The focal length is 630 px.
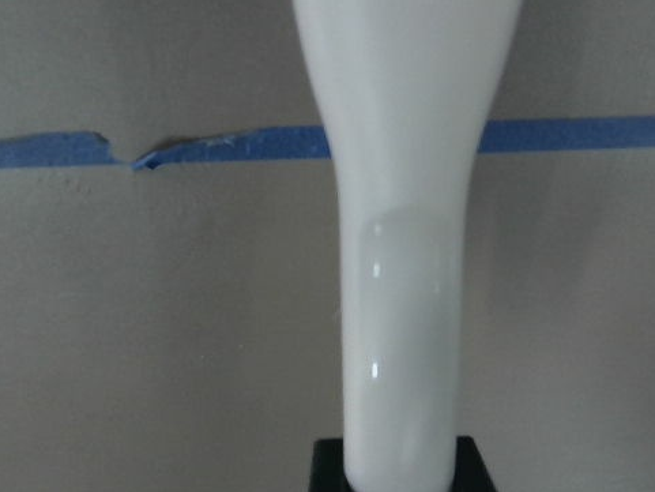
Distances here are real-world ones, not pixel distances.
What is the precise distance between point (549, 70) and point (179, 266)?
11.9cm

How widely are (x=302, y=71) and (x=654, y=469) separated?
0.243 m

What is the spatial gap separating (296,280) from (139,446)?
0.101 meters

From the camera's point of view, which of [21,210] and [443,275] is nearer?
[443,275]

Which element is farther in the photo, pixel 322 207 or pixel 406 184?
pixel 322 207

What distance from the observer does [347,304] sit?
13.1 centimetres

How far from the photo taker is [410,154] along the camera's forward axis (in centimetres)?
11.3

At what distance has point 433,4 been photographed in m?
0.104

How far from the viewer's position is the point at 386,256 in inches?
4.73

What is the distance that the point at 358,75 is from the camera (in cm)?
10.9

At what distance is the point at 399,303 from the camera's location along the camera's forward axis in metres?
0.122

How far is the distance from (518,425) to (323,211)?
13.3 centimetres

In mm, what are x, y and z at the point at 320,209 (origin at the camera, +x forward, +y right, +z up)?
(184, -2, 11)

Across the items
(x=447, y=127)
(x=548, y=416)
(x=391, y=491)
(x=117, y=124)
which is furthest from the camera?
(x=548, y=416)

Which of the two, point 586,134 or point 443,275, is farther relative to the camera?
point 586,134

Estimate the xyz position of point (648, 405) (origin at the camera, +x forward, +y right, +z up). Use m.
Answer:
(0.251, 0.129, -0.064)

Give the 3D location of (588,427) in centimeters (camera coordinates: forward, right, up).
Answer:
(25.7, 10.8, -7.5)

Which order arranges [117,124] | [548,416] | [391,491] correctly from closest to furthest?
[391,491] < [117,124] < [548,416]

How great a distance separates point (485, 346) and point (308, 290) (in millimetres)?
69

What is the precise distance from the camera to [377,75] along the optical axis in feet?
0.355

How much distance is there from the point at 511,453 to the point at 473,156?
183 millimetres

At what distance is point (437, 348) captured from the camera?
0.127m

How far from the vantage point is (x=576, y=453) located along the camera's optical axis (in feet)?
0.879
